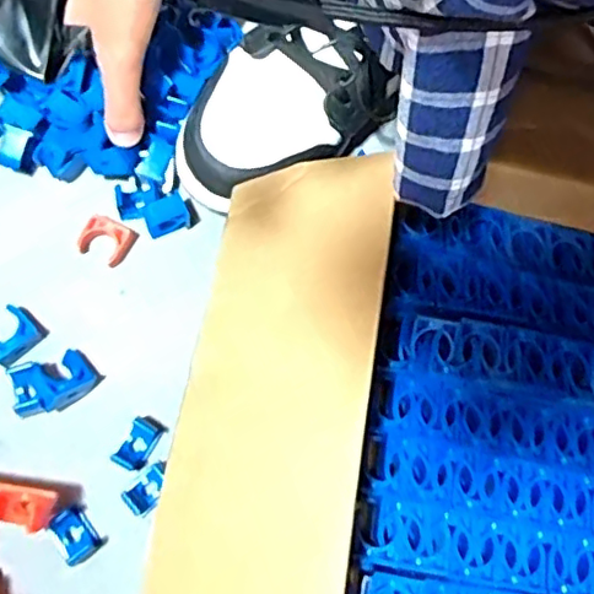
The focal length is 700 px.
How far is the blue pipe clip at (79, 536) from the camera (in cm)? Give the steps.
Edge pixels: (57, 512), (89, 558)
True size ~ 2.8 cm
Size in the image = sqrt((89 - 57)**2 + (558 - 512)**2) = 56 px
Distance = focal length * true size / size in the image = 700 * 2.8 / 56 = 35.0 cm
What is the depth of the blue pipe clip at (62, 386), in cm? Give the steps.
Edge pixels: (39, 400), (94, 366)
True size ~ 3.5 cm
Size in the image = sqrt((94 - 39)**2 + (400 - 366)**2) = 65 px
Distance = focal length * true size / size in the image = 700 * 3.5 / 65 = 37.7 cm
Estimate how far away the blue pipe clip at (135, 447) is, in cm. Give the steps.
Edge pixels: (154, 418), (123, 468)
True size ~ 3.1 cm
Size in the image = sqrt((154 - 123)**2 + (468 - 418)**2) = 59 px
Distance = focal length * true size / size in the image = 700 * 3.1 / 59 = 36.8 cm
